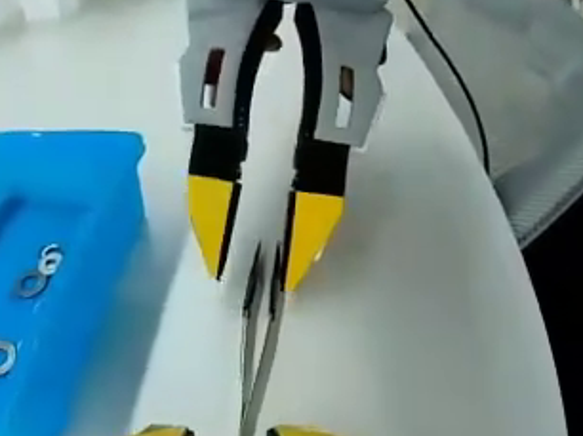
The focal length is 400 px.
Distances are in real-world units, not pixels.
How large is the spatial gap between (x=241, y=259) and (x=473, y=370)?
0.135m

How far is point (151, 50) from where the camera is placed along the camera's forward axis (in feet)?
1.412

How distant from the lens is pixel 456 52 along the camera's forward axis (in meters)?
0.440

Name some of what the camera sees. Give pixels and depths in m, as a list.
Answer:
- tweezers (258, 332): 0.182 m
- container (77, 160): 0.205 m

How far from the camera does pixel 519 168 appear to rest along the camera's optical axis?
0.937 feet

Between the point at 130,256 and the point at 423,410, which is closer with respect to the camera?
the point at 423,410

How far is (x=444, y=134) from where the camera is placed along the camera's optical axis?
13.40 inches

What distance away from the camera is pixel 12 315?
16.5 cm

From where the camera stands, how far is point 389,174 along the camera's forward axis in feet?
0.929

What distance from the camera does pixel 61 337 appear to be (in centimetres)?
13.0

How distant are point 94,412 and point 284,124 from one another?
9.82 inches

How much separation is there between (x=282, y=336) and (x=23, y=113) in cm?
32.4

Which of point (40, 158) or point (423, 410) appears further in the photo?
point (40, 158)

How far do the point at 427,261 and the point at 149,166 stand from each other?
0.192 m

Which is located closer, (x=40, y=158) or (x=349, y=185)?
(x=40, y=158)

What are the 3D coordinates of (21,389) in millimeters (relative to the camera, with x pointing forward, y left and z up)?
(99, 85, -55)

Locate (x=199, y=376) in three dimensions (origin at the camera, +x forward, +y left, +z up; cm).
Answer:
(16.2, 3.9, -6.9)

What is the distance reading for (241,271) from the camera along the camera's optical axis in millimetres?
207
